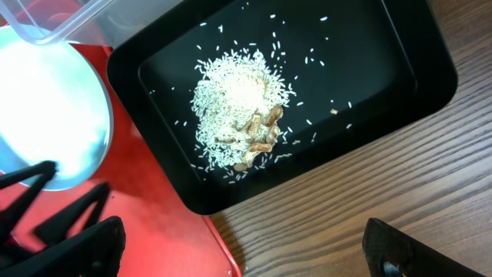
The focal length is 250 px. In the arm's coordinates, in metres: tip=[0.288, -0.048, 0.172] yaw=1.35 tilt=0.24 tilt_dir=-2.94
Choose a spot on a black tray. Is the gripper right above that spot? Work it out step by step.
Black tray: at (388, 72)
Where the gripper would land: (261, 137)
Error right in the picture ≈ 0.122 m
Error up in the picture ≈ 0.067 m
Picture right, in the arm's axes = (cos(yaw), sin(yaw)) = (cos(1.35), sin(1.35)) = (0.219, 0.976)
Picture up, in the arm's axes = (-sin(yaw), cos(yaw)) = (-0.976, 0.219)
Move = error right × picture right + error up × picture up = 0.122 × (0.219, 0.976) + 0.067 × (-0.976, 0.219) = (-0.039, 0.134) m
Goal = tip + move = (0.288, -0.048) + (-0.039, 0.134) = (0.249, 0.086) m
Length of the move = √((-0.039)² + 0.134²) = 0.140 m
Lined up (within 0.02 m)? 0.140 ≥ 0.02, so no
